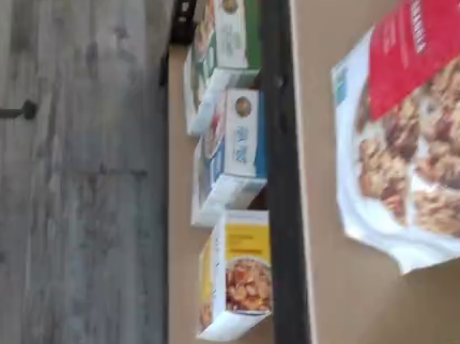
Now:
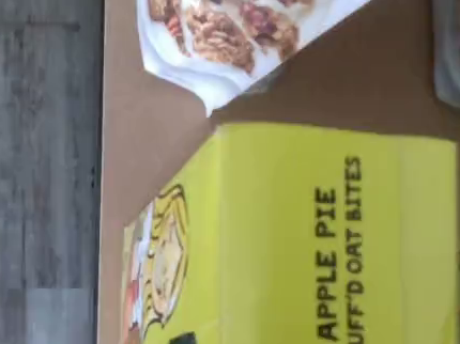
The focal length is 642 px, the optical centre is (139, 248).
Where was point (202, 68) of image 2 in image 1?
[415, 236]
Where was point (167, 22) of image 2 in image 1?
[383, 200]
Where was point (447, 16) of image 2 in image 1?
out of view
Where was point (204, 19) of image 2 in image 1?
[436, 200]
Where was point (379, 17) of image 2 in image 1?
out of view
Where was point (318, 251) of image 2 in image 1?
out of view
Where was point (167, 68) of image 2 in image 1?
[374, 235]
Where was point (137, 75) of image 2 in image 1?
[337, 239]
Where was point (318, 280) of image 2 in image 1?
out of view
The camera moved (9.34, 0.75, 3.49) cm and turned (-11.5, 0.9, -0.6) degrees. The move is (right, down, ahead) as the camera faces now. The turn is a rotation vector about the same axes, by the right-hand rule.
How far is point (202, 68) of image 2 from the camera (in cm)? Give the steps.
Same point in image 1: (415, 236)
Lens distortion: small
With the camera's turn undone = (415, 236) rotated by (11.5, -0.9, 0.6) degrees = (410, 108)
Shift in x = 410 − 202 = 208 px
Pixels from centre = 410 − 139 = 271 px
Depth = (focal length × move right − pixels from centre × move ahead) / shift = (642 × 9.34 − 271 × 3.49) / 208 = (5996.28 − 945.79) / 208 = 5050.49 / 208 = 24.3 cm
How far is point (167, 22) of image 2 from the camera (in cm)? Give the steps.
Same point in image 1: (383, 200)
Lens distortion: small
With the camera's turn undone = (383, 200) rotated by (11.5, -0.9, 0.6) degrees = (381, 70)
Shift in x = 381 − 167 = 214 px
Pixels from centre = 381 − 139 = 242 px
Depth = (focal length × move right − pixels from centre × move ahead) / shift = (642 × 9.34 − 242 × 3.49) / 214 = (5996.28 − 844.58) / 214 = 5151.7 / 214 = 24.1 cm
